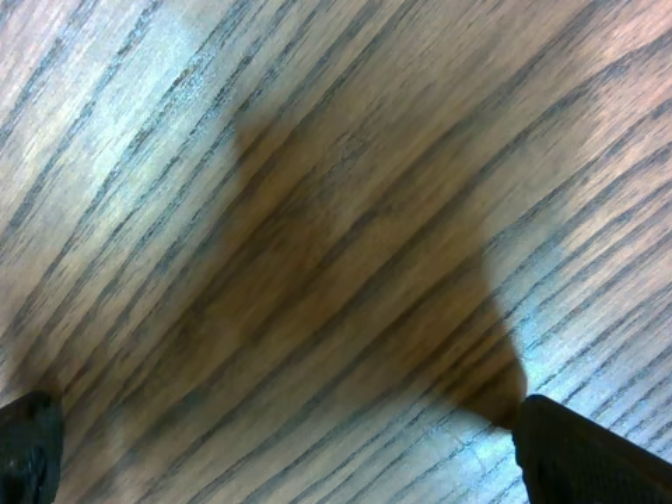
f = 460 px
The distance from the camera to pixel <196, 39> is 0.075 metres.
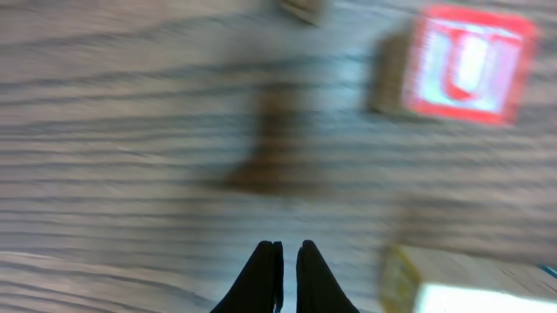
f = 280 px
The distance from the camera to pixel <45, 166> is 0.120 metres.
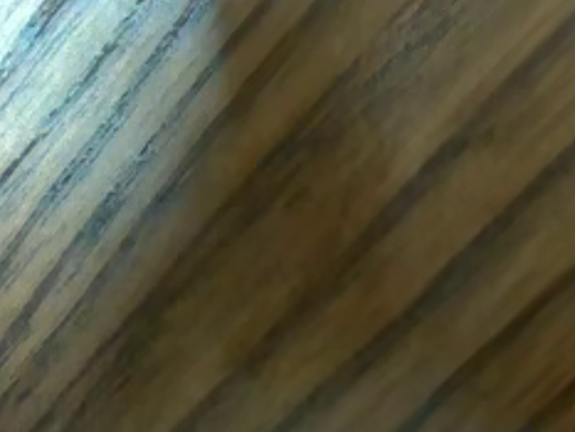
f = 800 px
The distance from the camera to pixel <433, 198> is 0.085 metres.
